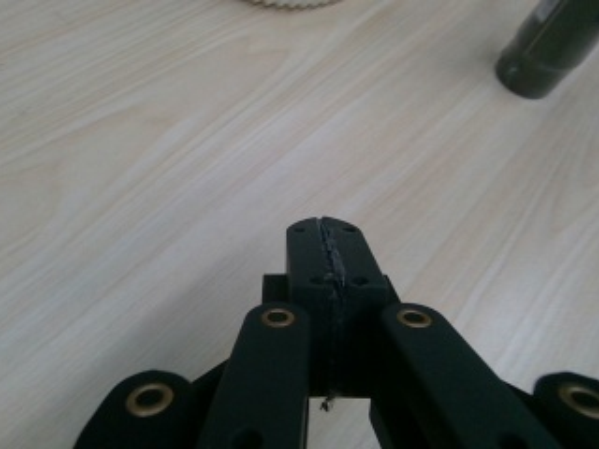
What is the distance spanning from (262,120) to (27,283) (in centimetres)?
12.5

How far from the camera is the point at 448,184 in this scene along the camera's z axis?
0.205 m

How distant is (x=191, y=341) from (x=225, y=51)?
0.155 metres

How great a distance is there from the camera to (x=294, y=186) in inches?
7.45

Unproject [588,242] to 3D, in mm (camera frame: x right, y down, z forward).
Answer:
(142, 9, 204)

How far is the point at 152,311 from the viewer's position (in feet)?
0.504

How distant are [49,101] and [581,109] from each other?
29.2 cm

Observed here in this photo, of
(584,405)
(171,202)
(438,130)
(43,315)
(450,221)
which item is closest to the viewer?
(584,405)

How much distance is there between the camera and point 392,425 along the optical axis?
7.1cm

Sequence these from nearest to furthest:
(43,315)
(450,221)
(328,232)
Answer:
1. (328,232)
2. (43,315)
3. (450,221)

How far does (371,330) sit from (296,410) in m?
0.033

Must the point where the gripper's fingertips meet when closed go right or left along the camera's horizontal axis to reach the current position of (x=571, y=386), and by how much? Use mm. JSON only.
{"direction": "right", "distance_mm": 34}

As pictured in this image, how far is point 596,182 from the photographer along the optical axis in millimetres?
223

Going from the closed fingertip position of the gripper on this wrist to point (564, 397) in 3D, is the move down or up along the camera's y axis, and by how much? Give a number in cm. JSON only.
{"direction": "down", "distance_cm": 1.7}

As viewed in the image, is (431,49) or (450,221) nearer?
(450,221)

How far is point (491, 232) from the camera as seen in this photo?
0.644 ft

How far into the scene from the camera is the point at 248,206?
18.0 cm

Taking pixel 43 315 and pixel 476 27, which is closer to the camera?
pixel 43 315

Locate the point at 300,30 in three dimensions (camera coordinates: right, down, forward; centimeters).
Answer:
(0.0, -11.3, 23.7)

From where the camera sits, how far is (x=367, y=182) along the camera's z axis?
19.7 centimetres

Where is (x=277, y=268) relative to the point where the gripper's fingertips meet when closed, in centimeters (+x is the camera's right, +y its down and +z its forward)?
(-1.4, 1.1, 5.6)

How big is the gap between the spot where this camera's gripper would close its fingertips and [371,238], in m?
0.075

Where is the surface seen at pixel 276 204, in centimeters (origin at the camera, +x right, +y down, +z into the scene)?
(-1.1, -0.9, 18.3)

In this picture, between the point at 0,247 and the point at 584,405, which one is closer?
the point at 584,405

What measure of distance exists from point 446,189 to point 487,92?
0.080 meters

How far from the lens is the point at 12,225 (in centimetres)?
15.8

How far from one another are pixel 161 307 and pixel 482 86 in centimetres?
21.4
